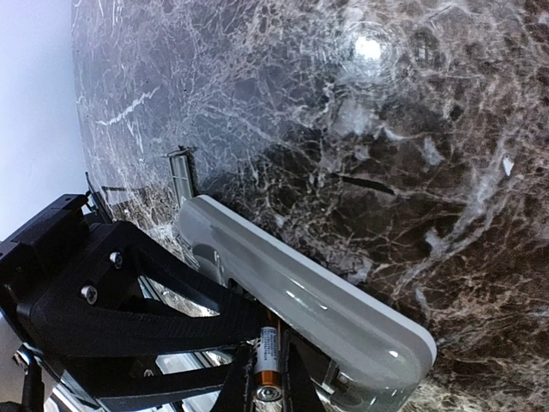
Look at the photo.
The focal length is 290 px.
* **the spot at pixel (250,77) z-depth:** 10.2 centimetres
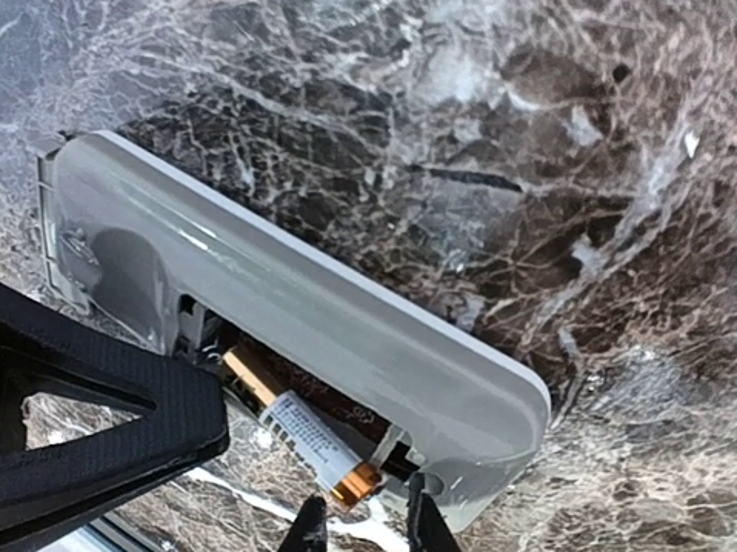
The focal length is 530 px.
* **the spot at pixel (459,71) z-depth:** 8.6 centimetres
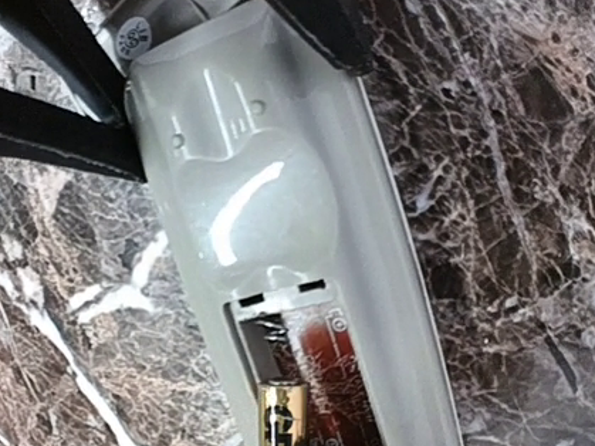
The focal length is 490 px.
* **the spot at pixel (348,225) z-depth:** 8.6 centimetres
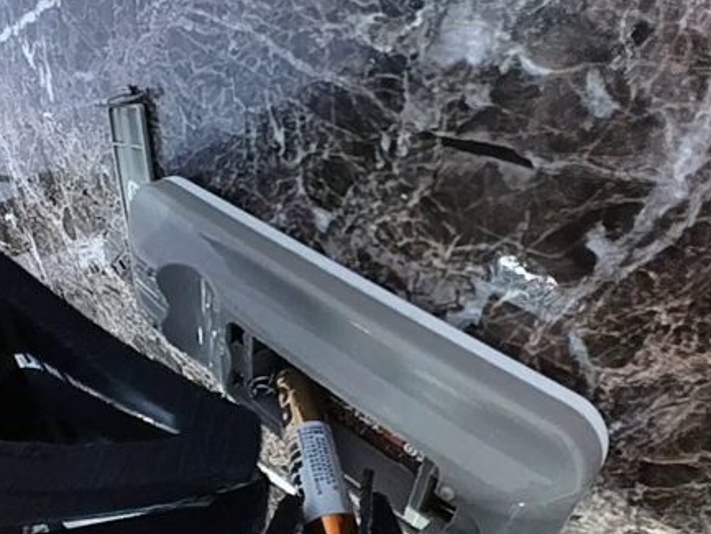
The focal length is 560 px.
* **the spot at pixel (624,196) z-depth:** 7.7 centimetres
